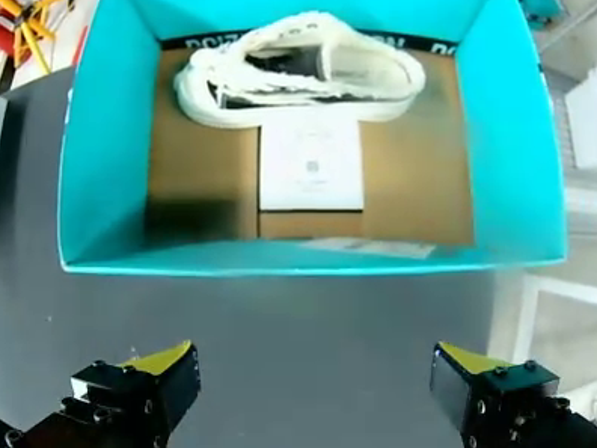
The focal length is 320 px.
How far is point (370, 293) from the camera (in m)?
0.35
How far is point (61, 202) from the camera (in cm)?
19.0
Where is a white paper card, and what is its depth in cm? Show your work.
Position in the image: (311, 165)
Edges: (261, 164), (360, 163)
Size in the image = sqrt((360 - 261)^2 + (164 - 163)^2) = 99 px
True size ≈ 11.1 cm
Distance = focal length * true size / size in the image = 320 * 11.1 / 99 = 35.9 cm
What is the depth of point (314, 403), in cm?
35.2
